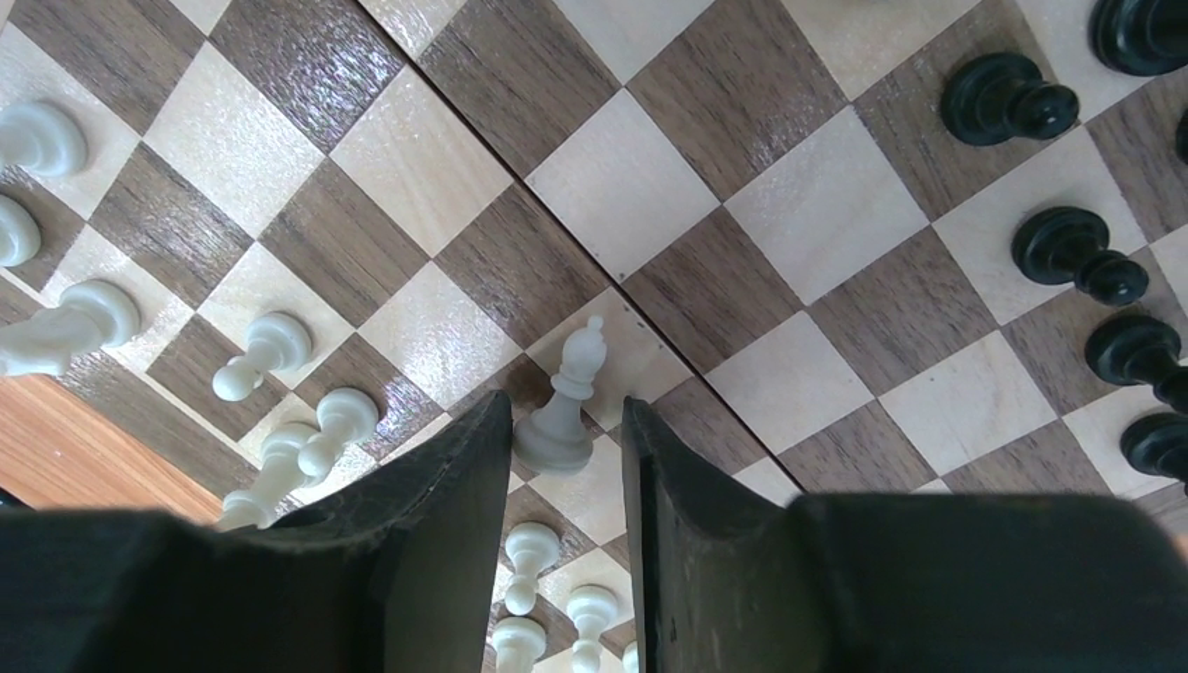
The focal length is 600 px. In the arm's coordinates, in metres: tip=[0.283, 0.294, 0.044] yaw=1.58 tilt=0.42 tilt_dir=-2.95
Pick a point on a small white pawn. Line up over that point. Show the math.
Small white pawn: at (534, 543)
Where the gripper would land: (564, 405)
Offset right in the image ~ -0.010 m
Offset up in the image ~ -0.047 m
Image right, in the arm's axes = (cos(yaw), sin(yaw)) = (cos(1.58), sin(1.58)) = (-0.009, 1.000)
Image up, in the arm's axes = (-sin(yaw), cos(yaw)) = (-1.000, -0.009)
Move = offset right * image right + offset up * image up = -0.010 * (-0.009, 1.000) + (-0.047) * (-1.000, -0.009) = (0.047, -0.010) m
New position = tip + move = (0.283, 0.294) + (0.047, -0.010) = (0.330, 0.284) m
Length of the move = sqrt(0.047**2 + (-0.010)**2) = 0.048 m
Lined up before moving (within 0.02 m)? 0.048 >= 0.02, so no
